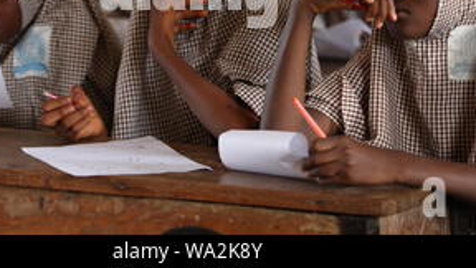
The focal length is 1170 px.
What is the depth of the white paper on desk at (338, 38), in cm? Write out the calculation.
Endpoints: (314, 32), (370, 32)
Actual size ≈ 14.4 cm
Size in pixels = 370 - 314 = 56 px
Depth = focal length * actual size / size in pixels = 1170 * 14.4 / 56 = 300.9 cm
